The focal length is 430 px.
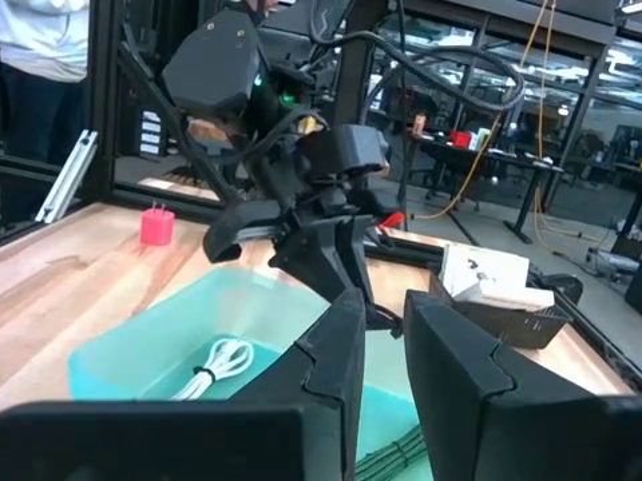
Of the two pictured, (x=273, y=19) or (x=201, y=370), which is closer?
(x=201, y=370)

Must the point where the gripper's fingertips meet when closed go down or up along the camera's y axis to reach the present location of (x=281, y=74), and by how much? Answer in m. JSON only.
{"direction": "up", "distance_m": 0.150}

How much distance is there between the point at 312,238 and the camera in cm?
31.7

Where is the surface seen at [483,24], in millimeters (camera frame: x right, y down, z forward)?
(1677, -2229, 4365)

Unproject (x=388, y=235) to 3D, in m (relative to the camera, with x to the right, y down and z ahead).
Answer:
(0.117, -0.008, 0.752)

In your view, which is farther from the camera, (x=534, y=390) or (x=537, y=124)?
(x=537, y=124)

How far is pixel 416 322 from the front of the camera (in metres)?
0.091

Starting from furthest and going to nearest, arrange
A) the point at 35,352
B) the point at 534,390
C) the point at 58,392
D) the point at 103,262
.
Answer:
the point at 103,262 > the point at 35,352 > the point at 58,392 > the point at 534,390

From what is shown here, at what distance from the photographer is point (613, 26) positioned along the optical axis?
426.7cm

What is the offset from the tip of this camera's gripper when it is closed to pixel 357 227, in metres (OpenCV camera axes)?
(0.012, -0.028, 0.243)

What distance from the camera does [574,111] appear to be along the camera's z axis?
4.331 meters

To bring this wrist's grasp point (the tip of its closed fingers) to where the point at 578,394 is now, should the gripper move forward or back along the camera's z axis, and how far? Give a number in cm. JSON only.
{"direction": "back", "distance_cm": 5.0}

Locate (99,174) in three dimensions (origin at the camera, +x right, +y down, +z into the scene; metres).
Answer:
(-0.327, -0.098, 0.667)

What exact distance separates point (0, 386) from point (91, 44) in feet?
1.562

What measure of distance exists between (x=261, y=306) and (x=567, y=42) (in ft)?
17.165

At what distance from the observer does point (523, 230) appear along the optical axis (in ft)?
13.949

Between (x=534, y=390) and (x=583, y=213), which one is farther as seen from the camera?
(x=583, y=213)

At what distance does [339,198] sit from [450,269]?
269mm

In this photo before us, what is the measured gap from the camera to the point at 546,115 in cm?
436.5

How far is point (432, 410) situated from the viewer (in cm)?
8.4

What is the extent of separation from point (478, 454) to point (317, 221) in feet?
0.869

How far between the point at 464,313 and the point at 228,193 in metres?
0.395

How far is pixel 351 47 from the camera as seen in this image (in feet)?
1.935

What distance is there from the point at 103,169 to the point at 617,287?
3845mm

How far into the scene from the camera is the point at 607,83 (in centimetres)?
440.9

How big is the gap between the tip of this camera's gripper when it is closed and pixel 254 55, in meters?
0.247

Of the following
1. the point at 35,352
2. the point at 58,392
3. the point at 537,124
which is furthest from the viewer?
the point at 537,124
